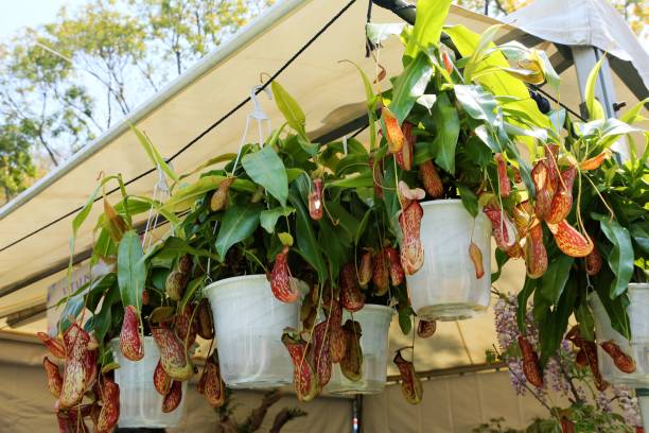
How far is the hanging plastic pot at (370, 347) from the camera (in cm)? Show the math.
Edges: (365, 304), (355, 394)
Actual span ≈ 15.4 cm
Span in the image = √((365 − 355)² + (394 − 304)²) = 91 px
Focal length ≈ 690 px
Depth = focal length × actual span ÷ span in the image = 690 × 15.4 ÷ 91 = 116.8 cm
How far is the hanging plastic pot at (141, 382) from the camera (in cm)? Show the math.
Edges: (149, 336), (149, 428)
Actual span ≈ 15.8 cm
Span in the image = 428 − 336 = 92 px
Depth = focal length × actual span ÷ span in the image = 690 × 15.8 ÷ 92 = 118.5 cm
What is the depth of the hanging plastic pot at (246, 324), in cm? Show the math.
Edges: (252, 274), (251, 388)
Actual span ≈ 16.6 cm
Span in the image = √((252 − 251)² + (388 − 274)²) = 114 px
Depth = focal length × actual span ÷ span in the image = 690 × 16.6 ÷ 114 = 100.5 cm
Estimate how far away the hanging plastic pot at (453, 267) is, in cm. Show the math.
Edges: (448, 199), (448, 321)
Actual span ≈ 16.4 cm
Span in the image = 321 − 199 = 122 px
Depth = focal length × actual span ÷ span in the image = 690 × 16.4 ÷ 122 = 92.8 cm
